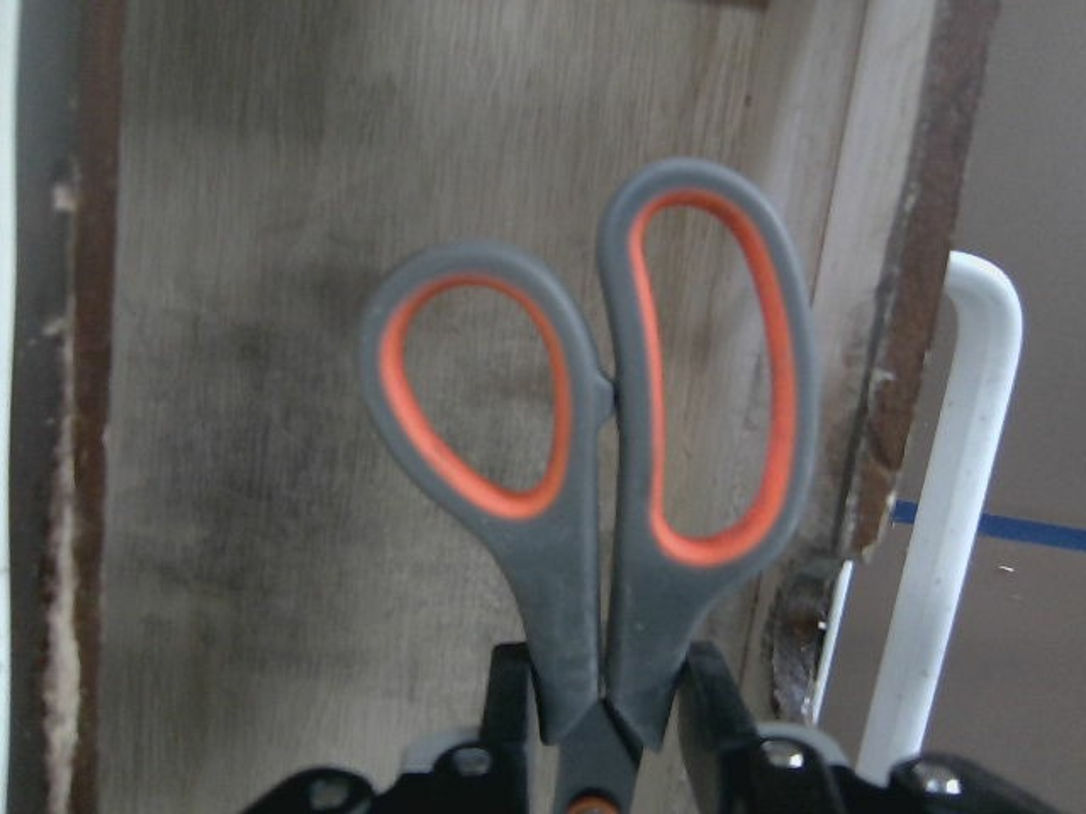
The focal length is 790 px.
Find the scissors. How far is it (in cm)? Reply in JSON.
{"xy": [604, 696], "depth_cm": 14.6}
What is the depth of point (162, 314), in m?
0.190
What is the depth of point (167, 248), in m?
0.187
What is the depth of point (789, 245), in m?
0.139
